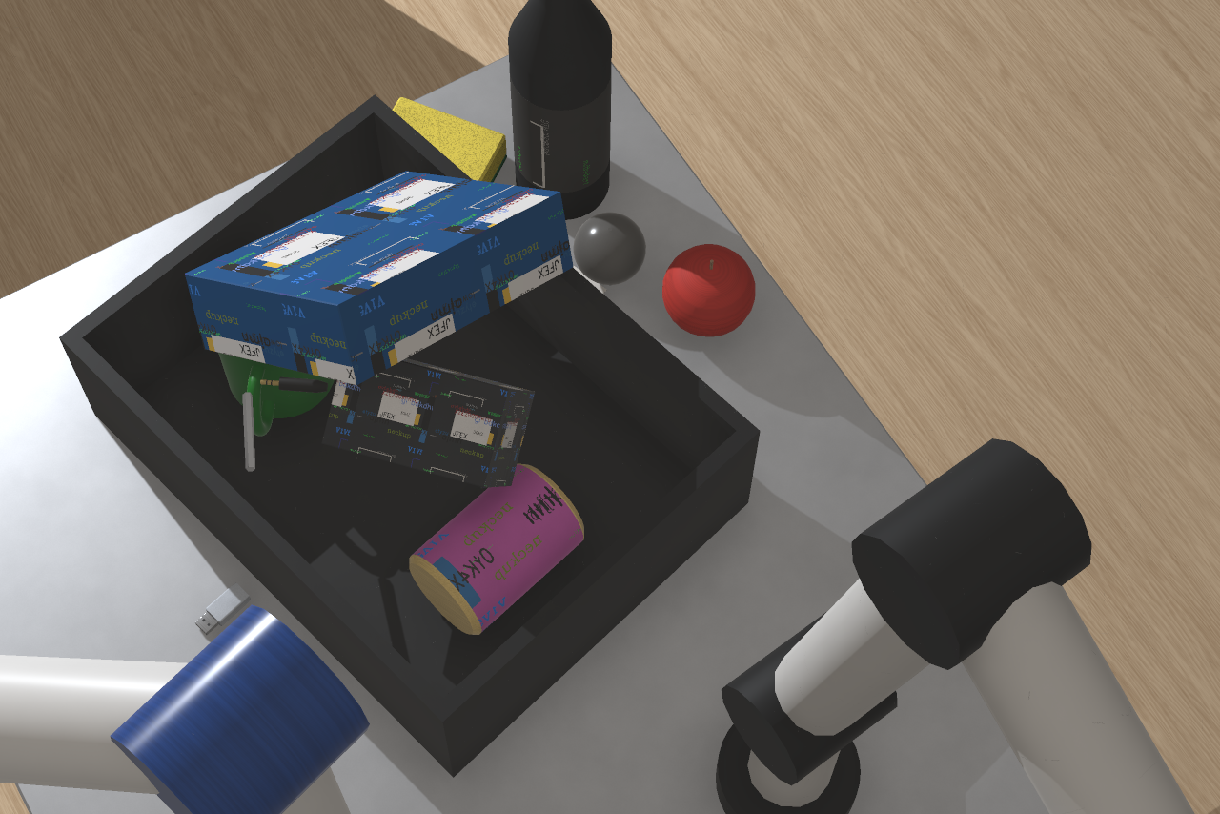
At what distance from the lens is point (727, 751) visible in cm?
141.8

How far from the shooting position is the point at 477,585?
4.701ft

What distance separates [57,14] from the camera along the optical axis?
2510 millimetres

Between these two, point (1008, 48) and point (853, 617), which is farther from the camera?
point (1008, 48)

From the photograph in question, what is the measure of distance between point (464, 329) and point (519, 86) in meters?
0.200

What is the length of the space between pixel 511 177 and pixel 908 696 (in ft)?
1.735

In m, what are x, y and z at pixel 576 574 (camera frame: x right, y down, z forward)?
(-0.025, 0.122, 1.510)

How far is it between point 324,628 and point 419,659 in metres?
0.081

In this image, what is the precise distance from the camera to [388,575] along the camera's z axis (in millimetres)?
1509

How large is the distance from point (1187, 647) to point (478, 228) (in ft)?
3.542

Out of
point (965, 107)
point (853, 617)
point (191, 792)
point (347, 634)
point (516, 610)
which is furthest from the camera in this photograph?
point (965, 107)

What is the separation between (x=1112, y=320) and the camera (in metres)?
2.327

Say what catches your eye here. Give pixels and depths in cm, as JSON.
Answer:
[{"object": "plug", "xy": [298, 384], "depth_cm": 148.1}, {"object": "ball", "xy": [609, 248], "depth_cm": 158.1}]

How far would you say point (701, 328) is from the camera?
1569mm

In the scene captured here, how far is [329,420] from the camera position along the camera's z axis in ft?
4.648

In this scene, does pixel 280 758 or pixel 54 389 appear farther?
pixel 54 389

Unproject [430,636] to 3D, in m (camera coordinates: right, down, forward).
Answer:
(-0.129, 0.165, 1.487)

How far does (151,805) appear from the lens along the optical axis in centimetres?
143.2
